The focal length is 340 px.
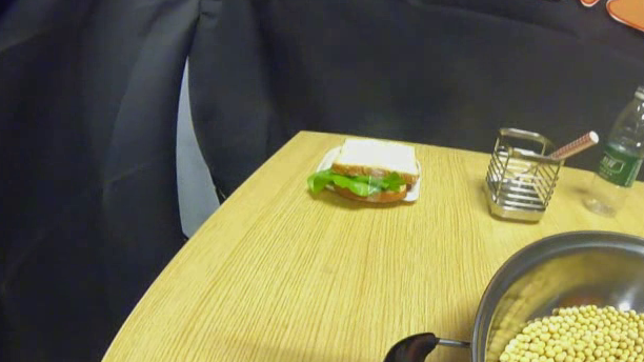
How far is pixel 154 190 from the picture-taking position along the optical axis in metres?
0.677

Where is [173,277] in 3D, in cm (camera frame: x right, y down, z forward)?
(-14.8, 9.3, 28.6)

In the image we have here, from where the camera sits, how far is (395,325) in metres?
0.237

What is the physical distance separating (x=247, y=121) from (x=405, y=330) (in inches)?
26.42

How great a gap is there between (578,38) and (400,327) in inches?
27.27

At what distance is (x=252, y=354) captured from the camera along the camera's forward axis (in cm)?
21.3

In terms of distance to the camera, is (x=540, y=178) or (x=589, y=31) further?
(x=589, y=31)

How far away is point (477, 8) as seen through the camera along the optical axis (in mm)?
536

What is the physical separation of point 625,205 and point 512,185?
0.267 metres

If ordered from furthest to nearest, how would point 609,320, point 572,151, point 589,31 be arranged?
point 589,31 > point 572,151 > point 609,320

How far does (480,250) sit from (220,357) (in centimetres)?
28.1

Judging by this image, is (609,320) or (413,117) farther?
(413,117)

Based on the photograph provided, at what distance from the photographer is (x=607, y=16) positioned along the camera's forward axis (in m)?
0.431

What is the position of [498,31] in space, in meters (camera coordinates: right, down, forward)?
(0.315, -0.352, 0.542)

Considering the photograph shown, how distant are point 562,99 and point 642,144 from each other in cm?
27.7

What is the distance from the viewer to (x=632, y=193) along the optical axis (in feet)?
1.422

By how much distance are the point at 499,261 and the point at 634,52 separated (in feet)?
2.095

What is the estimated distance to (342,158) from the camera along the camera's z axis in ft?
1.392

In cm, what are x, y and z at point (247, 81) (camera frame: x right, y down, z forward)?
(-18.7, -25.7, 74.8)

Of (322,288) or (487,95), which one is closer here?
(322,288)

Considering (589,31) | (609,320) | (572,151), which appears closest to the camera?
(609,320)

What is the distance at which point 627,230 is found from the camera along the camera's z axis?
0.325 metres

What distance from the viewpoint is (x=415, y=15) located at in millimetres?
586
